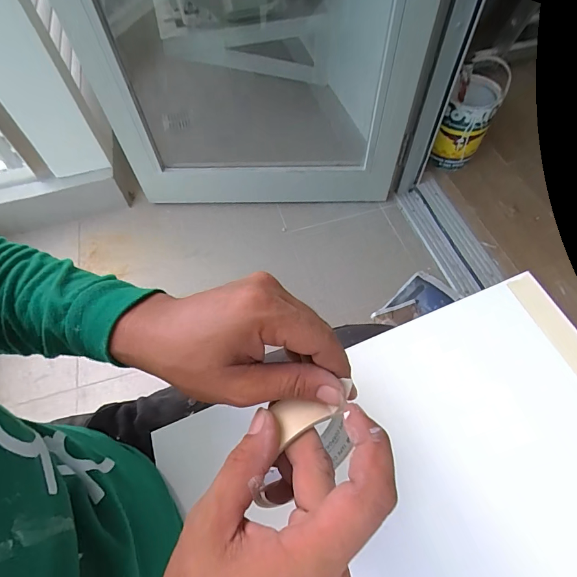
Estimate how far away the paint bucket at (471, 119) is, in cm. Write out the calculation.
Opposite edges: (495, 55), (448, 169)
Physical size: about 32.7 cm
Size in the image = sqrt((495 - 448)^2 + (169 - 55)^2) = 123 px
Focal length: about 360 px
Distance = focal length * physical size / size in the image = 360 * 32.7 / 123 = 95.7 cm
